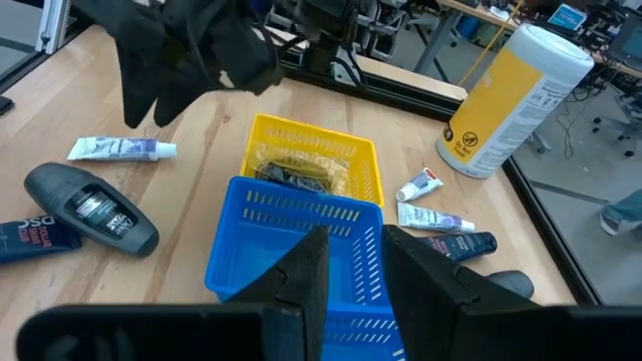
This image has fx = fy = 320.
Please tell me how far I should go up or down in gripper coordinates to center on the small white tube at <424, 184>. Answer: 0.107 meters down
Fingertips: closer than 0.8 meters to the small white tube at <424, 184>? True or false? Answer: true
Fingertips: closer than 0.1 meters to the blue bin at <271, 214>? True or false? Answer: false
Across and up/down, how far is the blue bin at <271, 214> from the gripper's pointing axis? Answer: 0.064 meters left, 0.091 meters down
